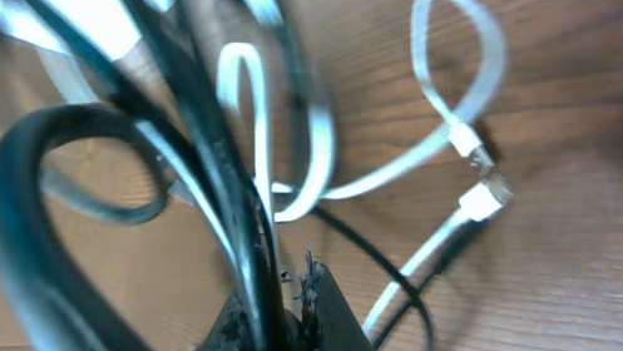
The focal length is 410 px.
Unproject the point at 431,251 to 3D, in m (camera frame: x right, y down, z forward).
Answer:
(0.065, 0.041, 0.230)

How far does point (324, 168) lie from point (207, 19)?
0.33 meters

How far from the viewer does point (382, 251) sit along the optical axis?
0.832 ft

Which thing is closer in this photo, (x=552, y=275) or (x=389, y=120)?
(x=552, y=275)

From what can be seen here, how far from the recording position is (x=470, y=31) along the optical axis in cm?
23.8

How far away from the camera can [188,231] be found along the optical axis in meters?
0.44

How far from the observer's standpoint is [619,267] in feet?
0.56

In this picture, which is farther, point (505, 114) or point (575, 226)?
point (505, 114)

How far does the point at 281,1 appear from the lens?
0.40 meters

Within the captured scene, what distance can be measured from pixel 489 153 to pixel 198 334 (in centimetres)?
31.1

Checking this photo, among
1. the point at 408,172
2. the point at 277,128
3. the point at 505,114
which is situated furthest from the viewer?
the point at 277,128

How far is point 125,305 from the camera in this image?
538mm

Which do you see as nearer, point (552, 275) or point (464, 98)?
point (552, 275)

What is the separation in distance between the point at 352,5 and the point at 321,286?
28.3 cm

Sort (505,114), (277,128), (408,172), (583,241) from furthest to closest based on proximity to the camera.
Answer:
(277,128)
(408,172)
(505,114)
(583,241)

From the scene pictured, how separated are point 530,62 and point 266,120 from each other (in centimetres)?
22.4

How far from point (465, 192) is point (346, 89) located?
0.402 ft

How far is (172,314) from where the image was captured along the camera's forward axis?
0.44 m

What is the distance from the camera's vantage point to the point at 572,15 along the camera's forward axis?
0.654ft

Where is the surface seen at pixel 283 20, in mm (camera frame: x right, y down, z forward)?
(-27, -150, 386)

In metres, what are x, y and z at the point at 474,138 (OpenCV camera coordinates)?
(0.085, -0.020, 0.221)

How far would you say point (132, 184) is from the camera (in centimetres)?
61.7

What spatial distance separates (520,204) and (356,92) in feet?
0.45
